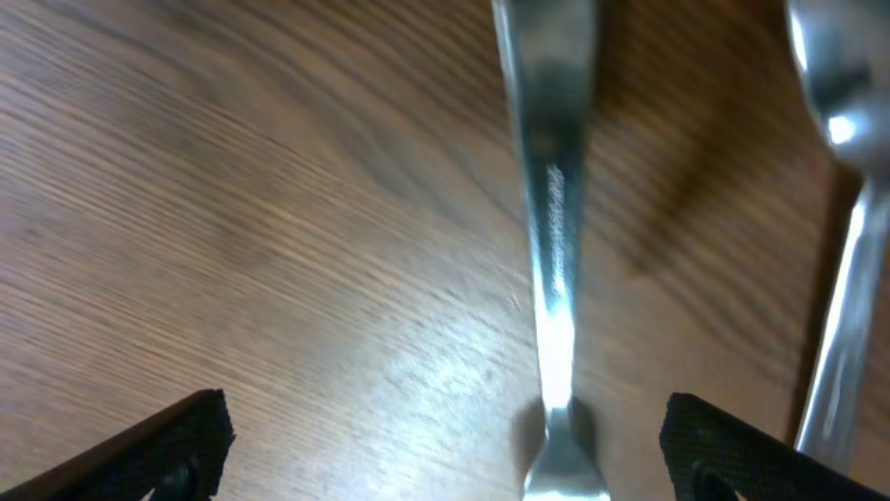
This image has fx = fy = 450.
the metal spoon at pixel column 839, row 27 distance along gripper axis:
3cm.
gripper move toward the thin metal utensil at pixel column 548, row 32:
Right: 2cm / up: 7cm / forward: 3cm.
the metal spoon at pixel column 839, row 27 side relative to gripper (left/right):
Right.
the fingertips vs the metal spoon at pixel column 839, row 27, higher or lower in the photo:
Lower.
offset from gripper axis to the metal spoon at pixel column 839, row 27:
Right: 8cm / up: 7cm.
